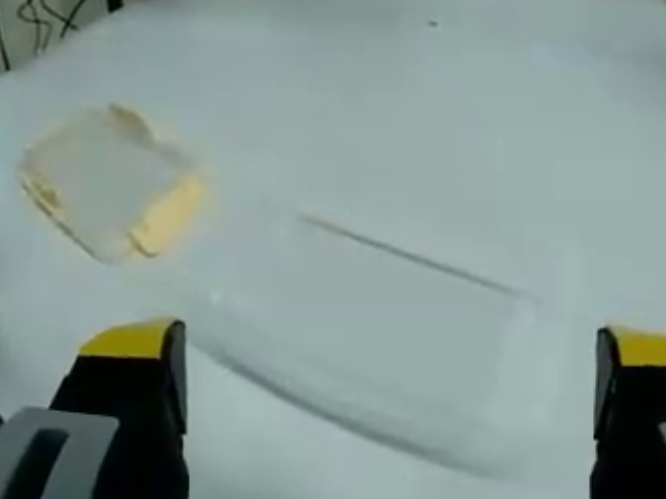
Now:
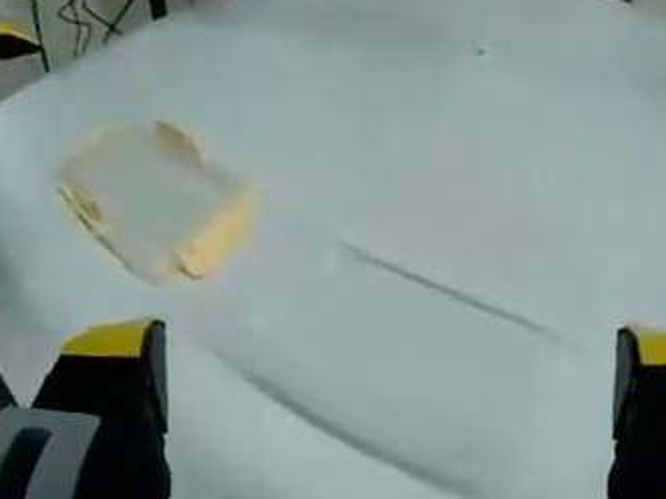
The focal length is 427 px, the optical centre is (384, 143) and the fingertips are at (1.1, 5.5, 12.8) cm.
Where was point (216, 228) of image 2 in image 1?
[170, 205]
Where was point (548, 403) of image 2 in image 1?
[524, 366]
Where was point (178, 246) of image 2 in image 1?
[133, 226]
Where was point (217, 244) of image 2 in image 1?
[171, 221]
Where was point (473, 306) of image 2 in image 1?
[440, 271]
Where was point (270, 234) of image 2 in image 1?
[225, 209]
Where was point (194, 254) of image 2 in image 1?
[148, 232]
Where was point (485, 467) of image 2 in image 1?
[467, 435]
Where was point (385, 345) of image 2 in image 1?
[350, 313]
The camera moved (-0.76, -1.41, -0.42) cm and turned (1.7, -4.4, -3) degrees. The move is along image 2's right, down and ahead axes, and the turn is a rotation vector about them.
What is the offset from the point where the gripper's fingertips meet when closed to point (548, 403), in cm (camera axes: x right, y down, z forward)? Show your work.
In image 1: (524, 366)
Lens distortion: too large to triangulate
Depth ~ 18.4 cm
Right of the camera ~ 8.7 cm
Down from the camera ~ 13.8 cm
Offset = (right, down, depth) - fingertips = (8.7, 13.8, 18.4) - (1.1, 5.5, 12.8) = (7.6, 8.3, 5.6) cm
Between the fingers? no
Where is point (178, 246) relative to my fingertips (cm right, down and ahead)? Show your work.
In image 1: (133, 226)
Lens distortion: too large to triangulate
Depth ~ 25.7 cm
Right of the camera ~ -13.9 cm
Down from the camera ~ 6.9 cm
Offset = (right, down, depth) - fingertips = (-13.9, 6.9, 25.7) - (1.1, 5.5, 12.8) = (-15.0, 1.4, 12.9) cm
Between the fingers? no
